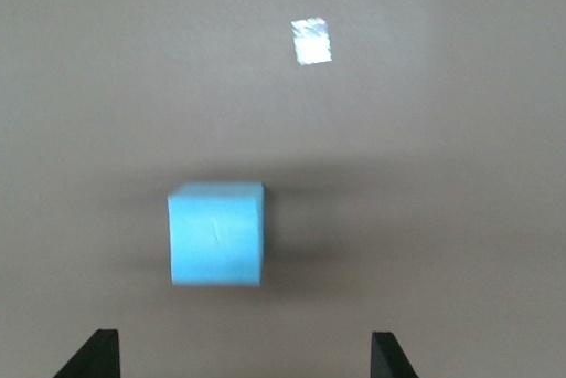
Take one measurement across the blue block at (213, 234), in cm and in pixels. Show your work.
Real span: about 6.0 cm
Edge pixels: (170, 234), (263, 234)
Span in pixels = 263 - 170 = 93 px
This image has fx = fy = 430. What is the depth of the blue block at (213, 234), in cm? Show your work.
Distance = focal length * real span / span in pixels = 430 * 6.0 / 93 = 27.7 cm
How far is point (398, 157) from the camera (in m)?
0.336
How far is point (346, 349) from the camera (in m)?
0.367
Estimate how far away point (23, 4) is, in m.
0.320
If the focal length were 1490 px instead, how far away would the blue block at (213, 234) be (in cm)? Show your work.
Distance = focal length * real span / span in pixels = 1490 * 6.0 / 93 = 96.1 cm
